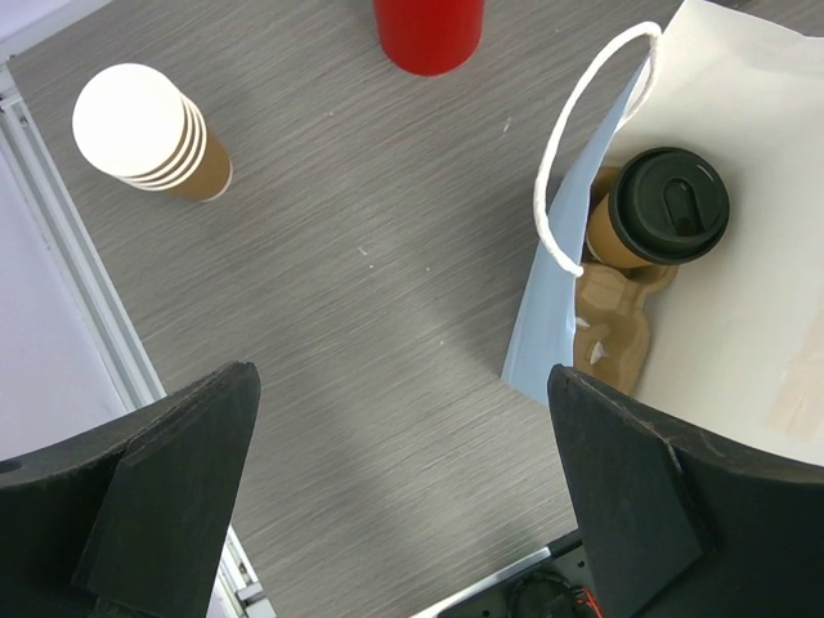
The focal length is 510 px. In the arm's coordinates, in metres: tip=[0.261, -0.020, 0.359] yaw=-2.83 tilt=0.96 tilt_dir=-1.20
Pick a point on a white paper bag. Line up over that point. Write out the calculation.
White paper bag: at (734, 367)
Where the gripper would land: (434, 360)
Offset right in the image ≈ 0.196 m
Offset up in the image ≈ -0.003 m
Image right, in the arm's axes = (cos(yaw), sin(yaw)) = (cos(-2.83), sin(-2.83)) = (-0.952, -0.307)
Image up, in the arm's axes = (-sin(yaw), cos(yaw)) = (0.307, -0.952)
Move = offset right * image right + offset up * image up = 0.196 * (-0.952, -0.307) + (-0.003) * (0.307, -0.952) = (-0.188, -0.057) m
New position = tip + move = (0.261, -0.020) + (-0.188, -0.057) = (0.073, -0.077) m
Length of the move = sqrt((-0.188)^2 + (-0.057)^2) = 0.196 m
Lined up to begin with (within 0.02 m)? 0.196 >= 0.02, so no
